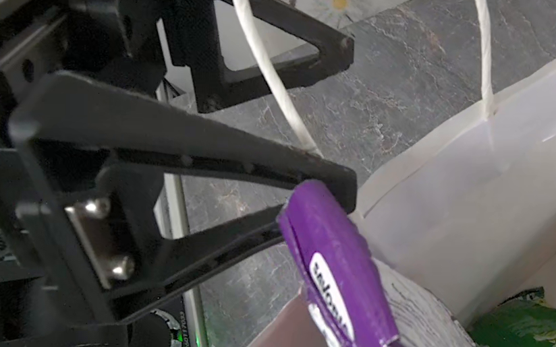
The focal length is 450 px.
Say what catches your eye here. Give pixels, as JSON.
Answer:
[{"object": "purple crinkly foil packet", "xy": [350, 284]}]

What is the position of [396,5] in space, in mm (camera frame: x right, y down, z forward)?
(160, -212, 617)

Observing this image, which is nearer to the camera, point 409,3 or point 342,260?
point 342,260

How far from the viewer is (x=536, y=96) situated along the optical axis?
16.2 cm

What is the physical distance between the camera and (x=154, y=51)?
21.7cm

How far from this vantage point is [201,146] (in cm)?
13.2

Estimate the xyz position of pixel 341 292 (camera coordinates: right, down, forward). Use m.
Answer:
(0.013, 0.023, 0.094)

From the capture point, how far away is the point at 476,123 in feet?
0.532

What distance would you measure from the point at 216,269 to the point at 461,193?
4.08 inches

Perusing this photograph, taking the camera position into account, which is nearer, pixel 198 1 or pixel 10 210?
pixel 10 210

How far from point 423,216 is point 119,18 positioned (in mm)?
125

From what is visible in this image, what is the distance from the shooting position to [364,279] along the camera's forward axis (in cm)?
9.3

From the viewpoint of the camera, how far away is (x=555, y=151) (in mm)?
194

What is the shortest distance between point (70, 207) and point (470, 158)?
13.1cm

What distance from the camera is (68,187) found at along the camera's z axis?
5.21 inches

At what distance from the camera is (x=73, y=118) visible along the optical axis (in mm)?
125

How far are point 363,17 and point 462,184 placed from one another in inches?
19.19

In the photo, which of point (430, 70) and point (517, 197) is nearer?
point (517, 197)
